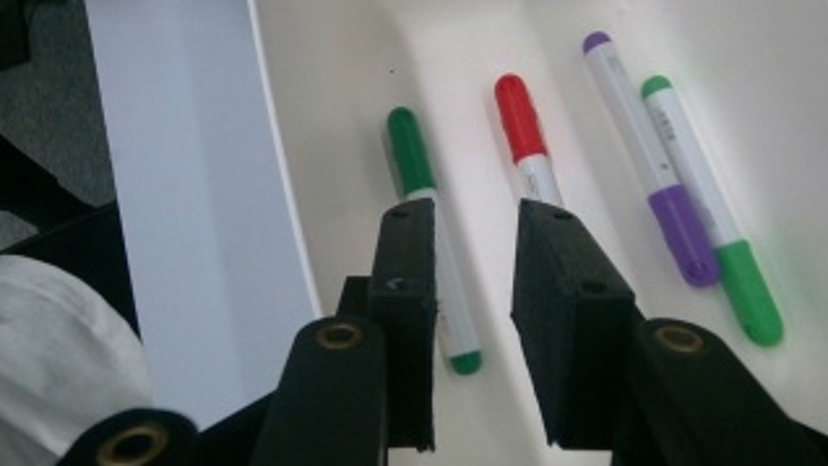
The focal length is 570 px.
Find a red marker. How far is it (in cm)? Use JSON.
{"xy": [514, 97], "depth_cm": 28.1}
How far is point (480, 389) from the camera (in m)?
0.261
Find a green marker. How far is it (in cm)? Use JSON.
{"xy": [743, 279], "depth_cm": 24.7}
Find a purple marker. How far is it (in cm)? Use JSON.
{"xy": [670, 199], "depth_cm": 25.8}
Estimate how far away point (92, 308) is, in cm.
39.5
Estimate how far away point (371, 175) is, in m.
0.266
